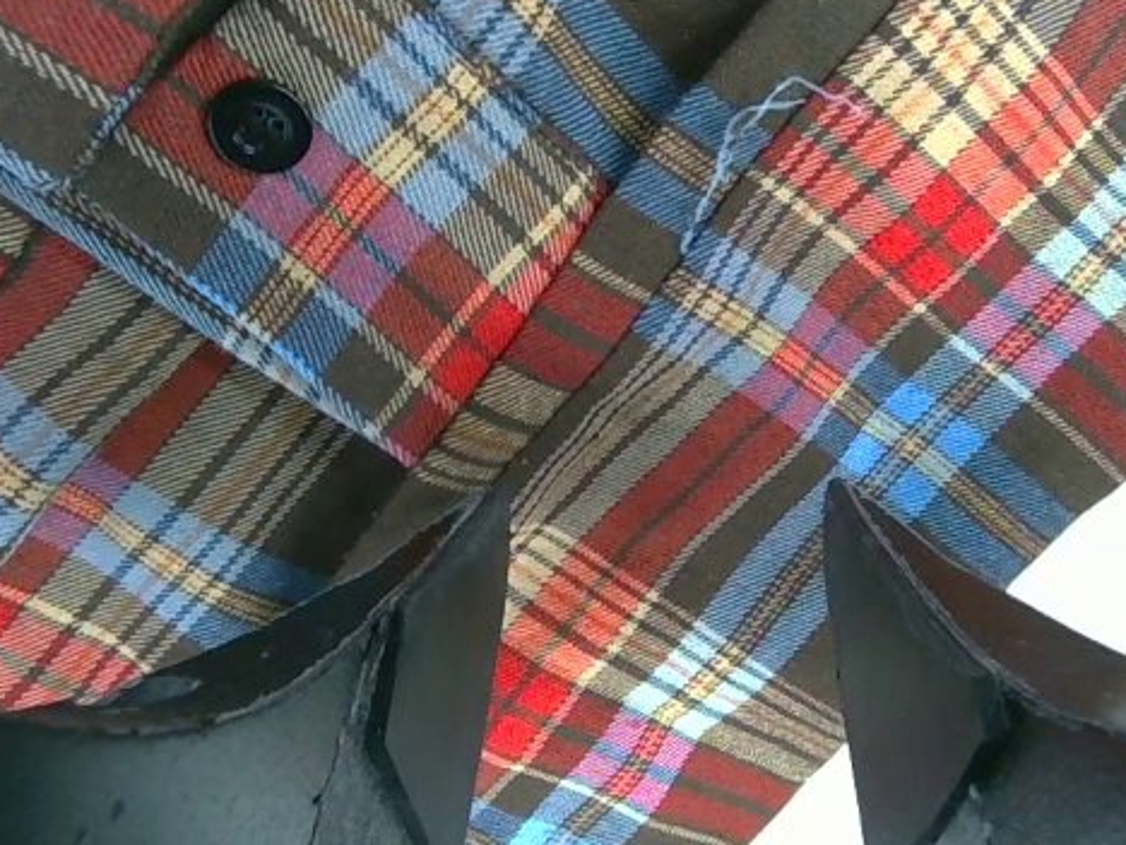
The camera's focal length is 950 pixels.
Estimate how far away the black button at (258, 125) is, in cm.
12.0
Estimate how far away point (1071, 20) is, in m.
0.15
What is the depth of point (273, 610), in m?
0.17
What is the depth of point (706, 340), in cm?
15.8
